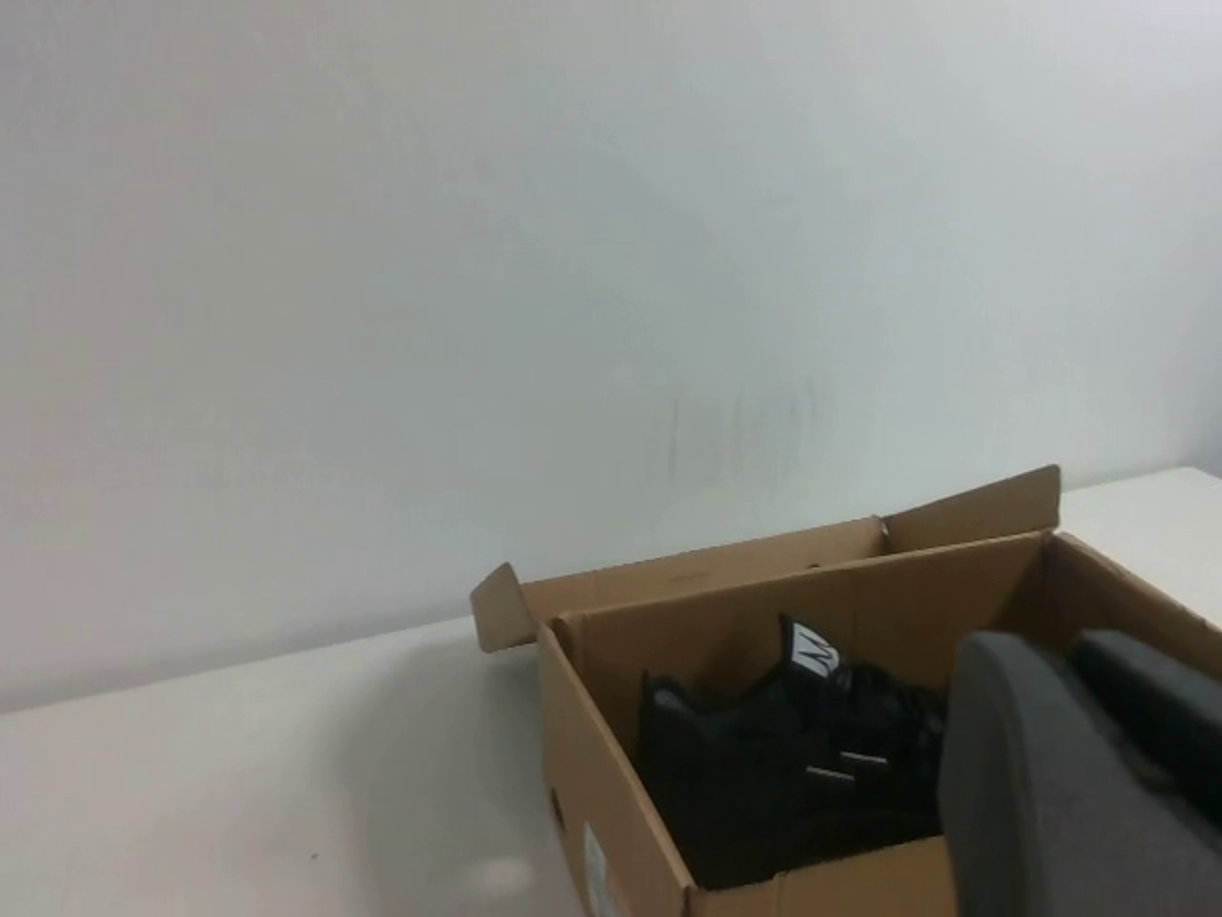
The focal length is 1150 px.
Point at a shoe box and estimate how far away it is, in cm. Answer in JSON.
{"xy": [892, 591], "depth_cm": 65.0}
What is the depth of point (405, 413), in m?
0.787
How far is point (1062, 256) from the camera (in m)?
0.930
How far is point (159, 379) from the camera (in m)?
0.719
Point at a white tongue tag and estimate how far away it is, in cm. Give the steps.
Position in the image: (812, 650)
Opposite edges: (791, 641), (837, 664)
Apparent span = sqrt((837 - 791)^2 + (664 - 641)^2) = 51 px
Actual span ≈ 2.7 cm
Depth = focal length * actual span / apparent span = 1150 * 2.7 / 51 = 60.9 cm
